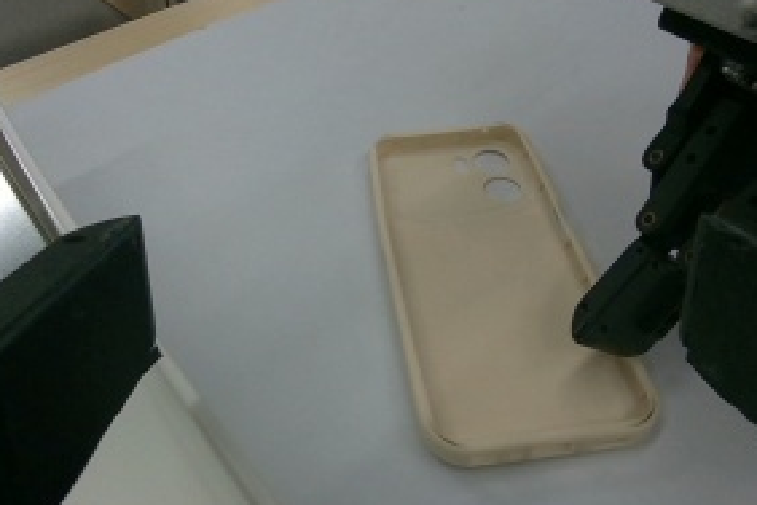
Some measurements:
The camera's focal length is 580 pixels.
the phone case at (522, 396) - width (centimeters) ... 9
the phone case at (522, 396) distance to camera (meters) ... 0.21
